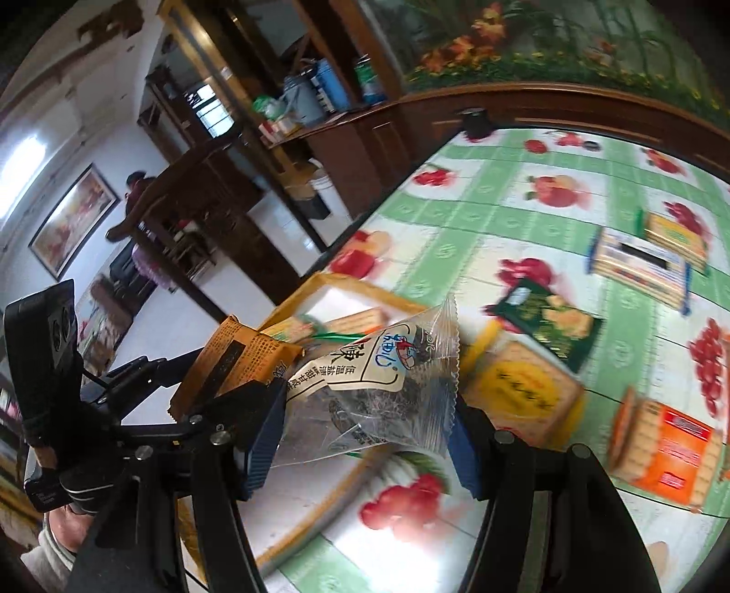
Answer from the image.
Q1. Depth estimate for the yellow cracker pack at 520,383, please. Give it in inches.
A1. roughly 6.3 inches

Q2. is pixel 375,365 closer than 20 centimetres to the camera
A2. yes

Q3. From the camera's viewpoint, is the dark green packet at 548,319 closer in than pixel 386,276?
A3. yes

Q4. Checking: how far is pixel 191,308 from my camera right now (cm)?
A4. roughly 224.3 centimetres

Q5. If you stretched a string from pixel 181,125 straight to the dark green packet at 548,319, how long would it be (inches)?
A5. roughly 149.0 inches

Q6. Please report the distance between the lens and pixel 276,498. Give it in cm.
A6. roughly 19.0 centimetres

